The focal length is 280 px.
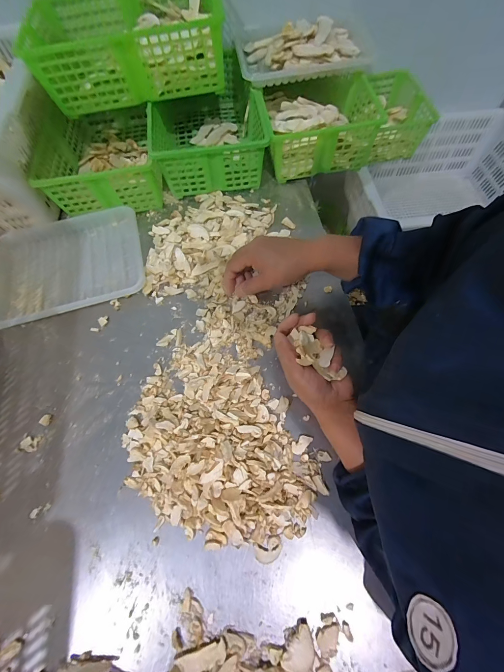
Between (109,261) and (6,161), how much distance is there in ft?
0.67

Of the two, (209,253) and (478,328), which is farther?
(209,253)

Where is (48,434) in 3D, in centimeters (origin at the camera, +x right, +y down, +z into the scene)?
(-29.8, 14.4, 41.4)

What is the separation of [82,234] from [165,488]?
498 millimetres

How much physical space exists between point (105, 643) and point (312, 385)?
371 millimetres

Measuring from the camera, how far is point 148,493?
36.9 centimetres

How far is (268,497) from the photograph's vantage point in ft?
1.15

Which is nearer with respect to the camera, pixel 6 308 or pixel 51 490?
pixel 51 490

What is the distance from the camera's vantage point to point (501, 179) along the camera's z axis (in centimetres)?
90.2

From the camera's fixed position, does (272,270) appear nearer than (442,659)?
No

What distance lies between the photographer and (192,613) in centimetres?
32.4

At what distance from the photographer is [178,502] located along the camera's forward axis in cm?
35.9

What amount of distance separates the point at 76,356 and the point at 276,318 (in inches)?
13.12

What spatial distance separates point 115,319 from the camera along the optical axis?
48.1cm

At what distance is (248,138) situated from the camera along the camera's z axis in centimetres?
63.4

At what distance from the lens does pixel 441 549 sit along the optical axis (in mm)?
170

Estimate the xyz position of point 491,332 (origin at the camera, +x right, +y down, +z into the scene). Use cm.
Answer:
(16.2, -0.3, 18.4)

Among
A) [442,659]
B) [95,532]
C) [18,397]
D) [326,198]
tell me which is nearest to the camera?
[442,659]

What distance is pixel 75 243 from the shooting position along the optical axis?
0.55m

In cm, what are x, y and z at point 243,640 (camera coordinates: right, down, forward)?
(-0.8, 33.4, 31.1)

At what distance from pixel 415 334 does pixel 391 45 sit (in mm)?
869

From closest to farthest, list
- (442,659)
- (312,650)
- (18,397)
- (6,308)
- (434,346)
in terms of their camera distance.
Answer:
(442,659), (434,346), (312,650), (18,397), (6,308)

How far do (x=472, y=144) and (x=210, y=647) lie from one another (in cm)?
138.2
